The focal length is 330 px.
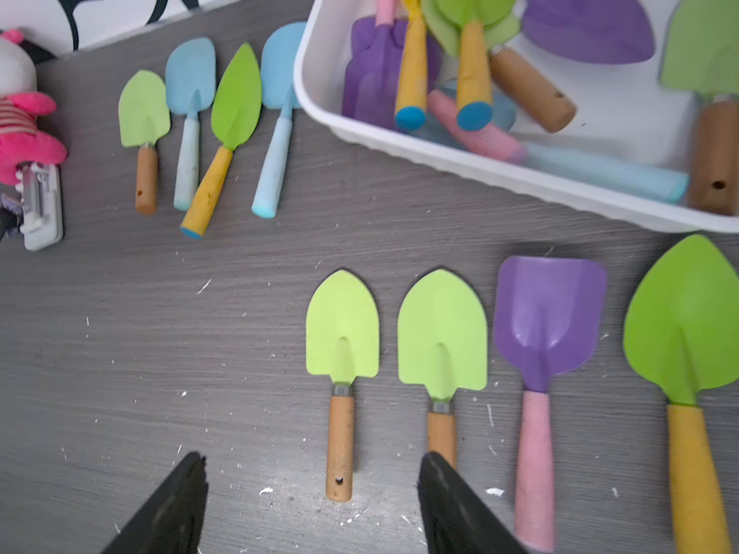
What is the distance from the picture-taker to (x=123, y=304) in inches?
14.90

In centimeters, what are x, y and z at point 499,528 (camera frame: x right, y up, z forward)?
(2.5, -4.6, 7.1)

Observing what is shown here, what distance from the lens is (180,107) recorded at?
14.77 inches

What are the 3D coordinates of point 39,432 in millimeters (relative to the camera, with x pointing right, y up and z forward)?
(-446, -197, 386)

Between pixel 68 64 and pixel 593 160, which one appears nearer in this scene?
pixel 593 160

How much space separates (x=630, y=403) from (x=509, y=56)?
0.269 m

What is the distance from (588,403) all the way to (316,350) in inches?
8.82

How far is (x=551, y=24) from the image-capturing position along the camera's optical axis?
30.1 centimetres

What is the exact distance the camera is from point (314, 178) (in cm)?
34.7

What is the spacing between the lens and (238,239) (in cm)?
35.6

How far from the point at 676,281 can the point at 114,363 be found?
55.1cm

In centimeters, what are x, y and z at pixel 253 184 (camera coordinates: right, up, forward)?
(-13.3, 9.7, 35.9)

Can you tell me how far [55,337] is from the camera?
1.297 ft

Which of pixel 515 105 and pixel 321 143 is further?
pixel 321 143

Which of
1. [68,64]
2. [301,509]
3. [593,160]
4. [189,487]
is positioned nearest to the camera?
[189,487]

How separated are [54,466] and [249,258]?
0.376m

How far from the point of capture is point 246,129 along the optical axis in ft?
1.167

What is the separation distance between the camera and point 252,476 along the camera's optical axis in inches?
13.03

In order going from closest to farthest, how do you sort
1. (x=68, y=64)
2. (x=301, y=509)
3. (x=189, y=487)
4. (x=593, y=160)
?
(x=189, y=487) → (x=593, y=160) → (x=301, y=509) → (x=68, y=64)

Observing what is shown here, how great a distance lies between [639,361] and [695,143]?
0.156 metres

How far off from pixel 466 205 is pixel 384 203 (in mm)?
73

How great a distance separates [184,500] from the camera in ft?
0.237

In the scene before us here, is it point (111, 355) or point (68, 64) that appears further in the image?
point (68, 64)
